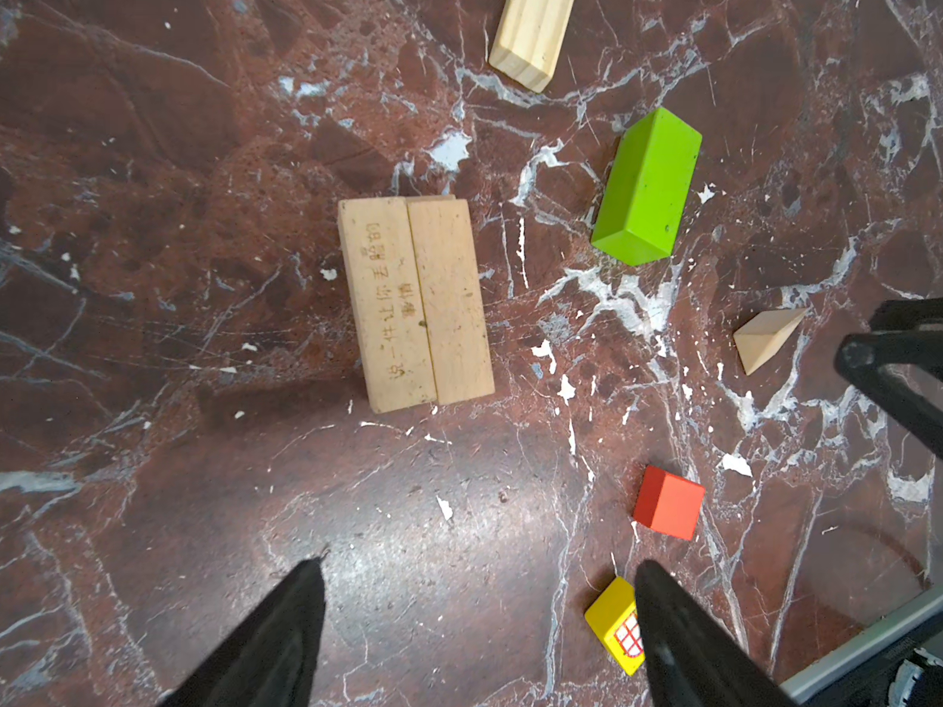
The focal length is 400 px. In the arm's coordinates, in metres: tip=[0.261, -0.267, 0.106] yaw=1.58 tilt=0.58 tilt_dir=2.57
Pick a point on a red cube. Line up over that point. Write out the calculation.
Red cube: pixel (667, 511)
Going straight down, the gripper lands at: (408, 475)
Offset right in the picture ~ 0.138 m
Offset up in the picture ~ -0.027 m
Picture right, in the arm's axes = (cos(yaw), sin(yaw)) = (cos(1.58), sin(1.58)) = (-0.009, 1.000)
Picture up, in the arm's axes = (-sin(yaw), cos(yaw)) = (-1.000, -0.009)
Move = offset right * picture right + offset up * picture up = 0.138 * (-0.009, 1.000) + (-0.027) * (-1.000, -0.009) = (0.026, 0.138) m
New position = tip + move = (0.261, -0.267) + (0.026, 0.138) = (0.287, -0.129) m
Distance to move = sqrt(0.026**2 + 0.138**2) = 0.140 m
Lined up to begin with (within 0.02 m)? 0.140 >= 0.02, so no
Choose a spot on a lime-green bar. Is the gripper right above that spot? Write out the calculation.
Lime-green bar: pixel (639, 217)
Going straight down, the gripper lands at: (408, 475)
Offset right in the picture ~ 0.104 m
Offset up in the picture ~ 0.113 m
Picture right, in the arm's axes = (cos(yaw), sin(yaw)) = (cos(1.58), sin(1.58)) = (-0.009, 1.000)
Picture up, in the arm's axes = (-sin(yaw), cos(yaw)) = (-1.000, -0.009)
Move = offset right * picture right + offset up * picture up = 0.104 * (-0.009, 1.000) + 0.113 * (-1.000, -0.009) = (-0.114, 0.103) m
New position = tip + move = (0.261, -0.267) + (-0.114, 0.103) = (0.147, -0.164) m
Distance to move = sqrt((-0.114)**2 + 0.103**2) = 0.154 m
Lined up (within 0.02 m)? 0.154 >= 0.02, so no
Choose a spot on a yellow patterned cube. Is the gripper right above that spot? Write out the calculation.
Yellow patterned cube: pixel (612, 615)
Going straight down, the gripper lands at: (408, 475)
Offset right in the picture ~ 0.104 m
Offset up in the picture ~ -0.075 m
Picture right, in the arm's axes = (cos(yaw), sin(yaw)) = (cos(1.58), sin(1.58)) = (-0.009, 1.000)
Picture up, in the arm's axes = (-sin(yaw), cos(yaw)) = (-1.000, -0.009)
Move = offset right * picture right + offset up * picture up = 0.104 * (-0.009, 1.000) + (-0.075) * (-1.000, -0.009) = (0.074, 0.105) m
New position = tip + move = (0.261, -0.267) + (0.074, 0.105) = (0.335, -0.162) m
Distance to move = sqrt(0.074**2 + 0.105**2) = 0.128 m
Lined up (within 0.02 m)? 0.128 >= 0.02, so no
